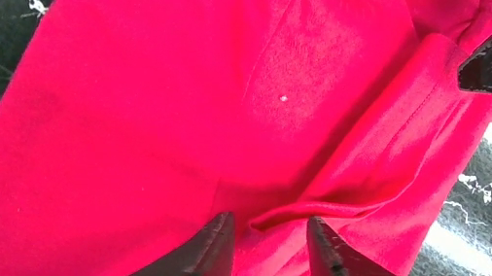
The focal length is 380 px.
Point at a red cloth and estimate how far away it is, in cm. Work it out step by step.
Position in the image: (264, 82)
Edge pixels: (48, 11), (437, 211)
Size in pixels = √((437 - 48)² + (211 - 11)²) = 437 px
True size ≈ 21.4 cm
Distance = focal length × true size / size in pixels = 380 × 21.4 / 437 = 18.6 cm
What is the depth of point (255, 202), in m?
0.183
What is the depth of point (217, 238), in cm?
11.6
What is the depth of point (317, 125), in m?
0.186
